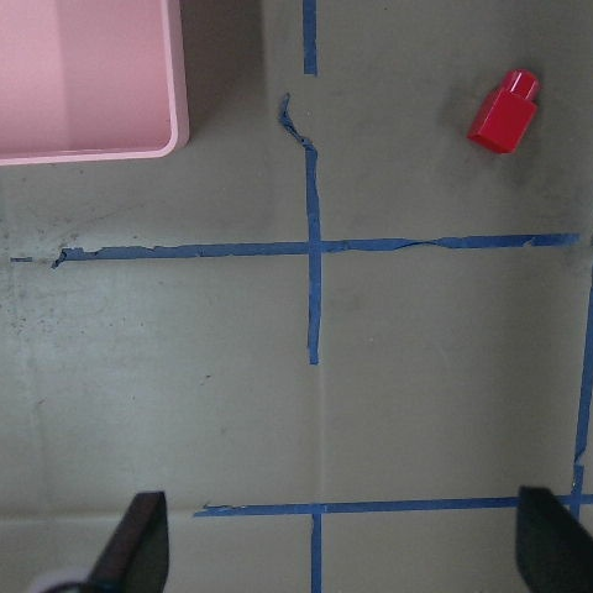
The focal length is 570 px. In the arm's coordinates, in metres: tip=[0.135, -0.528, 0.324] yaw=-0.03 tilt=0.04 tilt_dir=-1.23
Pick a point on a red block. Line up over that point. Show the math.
Red block: pixel (507, 111)
Going straight down, the gripper lands at: (306, 308)
Gap right in the image ≈ 0.151 m
Gap up in the image ≈ 0.152 m
Image right, in the arm's axes = (cos(yaw), sin(yaw)) = (cos(-0.03), sin(-0.03)) = (1.000, -0.030)
Image up, in the arm's axes = (-sin(yaw), cos(yaw)) = (0.030, 1.000)
Move = gap right × image right + gap up × image up = 0.151 × (1.000, -0.030) + 0.152 × (0.030, 1.000) = (0.156, 0.147) m
New position = tip + move = (0.135, -0.528) + (0.156, 0.147) = (0.291, -0.381) m
Length of the move = √(0.156² + 0.147²) = 0.214 m
Lined up before the move (within 0.02 m)? 0.214 ≥ 0.02, so no
